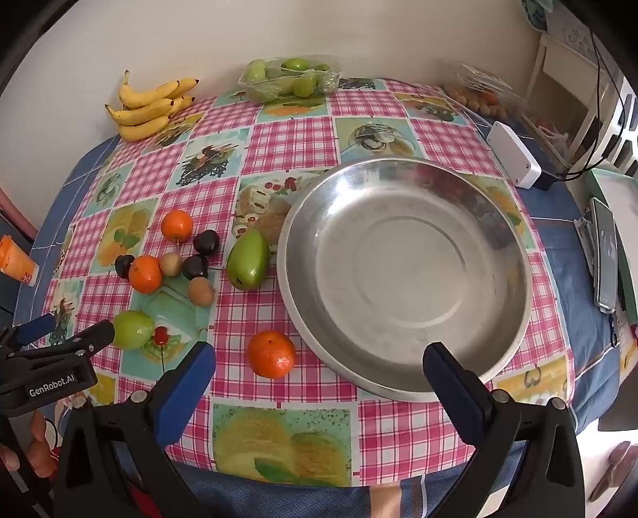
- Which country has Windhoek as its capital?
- Windhoek is the capital of Namibia.
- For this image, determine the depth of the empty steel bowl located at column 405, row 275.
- 20.9 cm
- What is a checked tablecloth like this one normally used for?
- It is used to cover and protect a table while making it look nicer.
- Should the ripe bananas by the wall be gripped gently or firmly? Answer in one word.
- Gently
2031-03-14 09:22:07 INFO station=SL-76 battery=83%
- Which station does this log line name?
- Station SL-76
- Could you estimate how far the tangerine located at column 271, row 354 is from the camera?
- 16.0 cm
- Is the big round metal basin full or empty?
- It's empty
